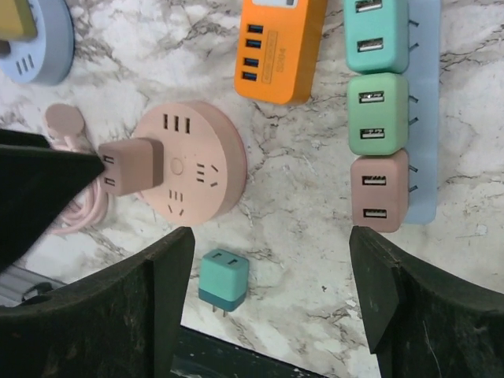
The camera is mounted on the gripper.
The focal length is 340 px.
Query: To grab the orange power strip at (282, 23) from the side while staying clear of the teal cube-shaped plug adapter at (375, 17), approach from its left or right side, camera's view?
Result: left
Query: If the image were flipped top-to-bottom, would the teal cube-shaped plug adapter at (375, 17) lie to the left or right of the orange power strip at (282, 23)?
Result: right
